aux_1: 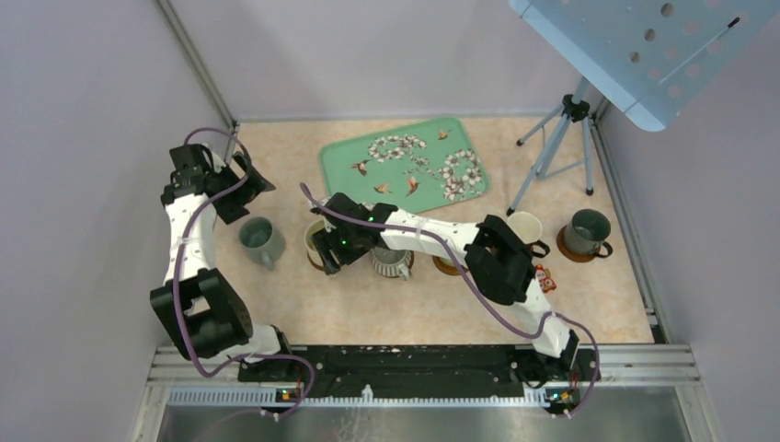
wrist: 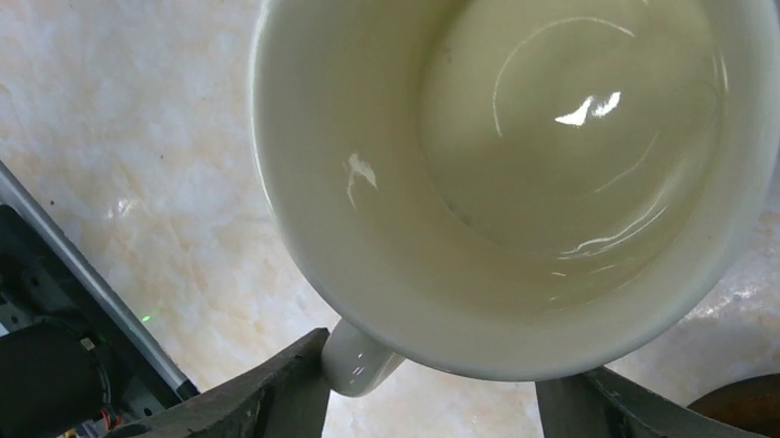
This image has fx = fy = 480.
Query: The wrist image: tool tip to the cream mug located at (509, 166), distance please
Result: 6.2 centimeters
